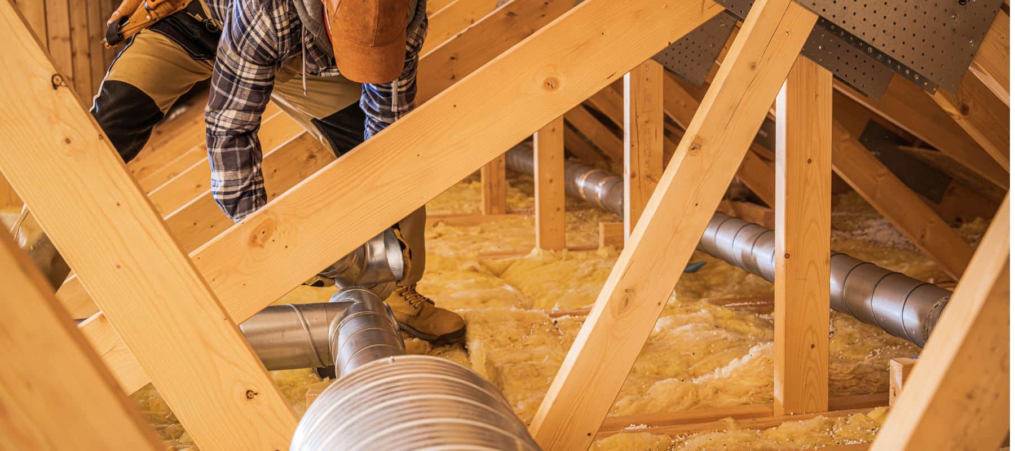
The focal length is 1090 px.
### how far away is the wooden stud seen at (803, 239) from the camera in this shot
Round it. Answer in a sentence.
The depth is 9 ft.

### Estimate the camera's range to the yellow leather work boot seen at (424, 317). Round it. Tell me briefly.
12 ft or so.

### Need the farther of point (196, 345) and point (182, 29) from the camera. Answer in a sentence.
The farther one is point (182, 29).

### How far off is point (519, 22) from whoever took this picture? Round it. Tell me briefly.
About 11 ft from the camera.

